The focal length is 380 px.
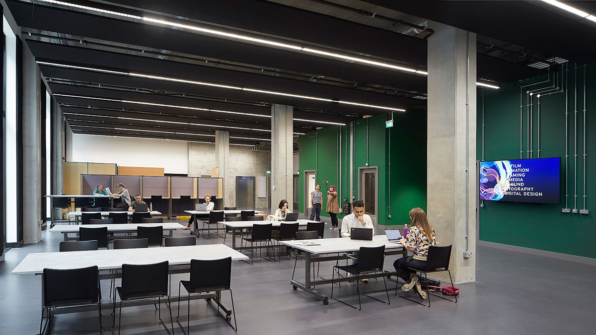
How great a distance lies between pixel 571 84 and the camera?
833cm

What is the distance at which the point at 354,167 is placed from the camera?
623 inches

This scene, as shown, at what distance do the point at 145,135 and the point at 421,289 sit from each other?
20.2m

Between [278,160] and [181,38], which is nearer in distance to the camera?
[181,38]

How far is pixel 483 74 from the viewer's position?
8758 mm

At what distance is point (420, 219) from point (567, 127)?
5.38 m

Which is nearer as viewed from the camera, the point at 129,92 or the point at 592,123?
the point at 592,123

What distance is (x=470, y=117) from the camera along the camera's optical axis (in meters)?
6.27

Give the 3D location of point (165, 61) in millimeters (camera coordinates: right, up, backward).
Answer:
(-3022, 2407, -8656)

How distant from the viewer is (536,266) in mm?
7582

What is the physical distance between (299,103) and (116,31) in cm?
656

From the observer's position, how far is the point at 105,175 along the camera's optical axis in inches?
675

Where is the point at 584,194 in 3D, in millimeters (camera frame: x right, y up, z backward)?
(6043, -566, -8031)

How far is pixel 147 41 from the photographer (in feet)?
23.5

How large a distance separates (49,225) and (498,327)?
50.5ft

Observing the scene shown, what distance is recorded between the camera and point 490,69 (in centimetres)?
849

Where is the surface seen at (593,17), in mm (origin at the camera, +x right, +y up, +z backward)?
(4426, 2256, -5703)

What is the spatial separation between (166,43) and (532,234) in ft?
30.0

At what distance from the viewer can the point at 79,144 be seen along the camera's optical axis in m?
22.5

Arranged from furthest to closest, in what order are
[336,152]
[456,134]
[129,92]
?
[336,152] > [129,92] > [456,134]

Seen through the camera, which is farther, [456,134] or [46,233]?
[46,233]

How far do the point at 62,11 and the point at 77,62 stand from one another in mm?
3221

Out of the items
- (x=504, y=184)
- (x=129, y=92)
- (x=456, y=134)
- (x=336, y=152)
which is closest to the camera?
(x=456, y=134)
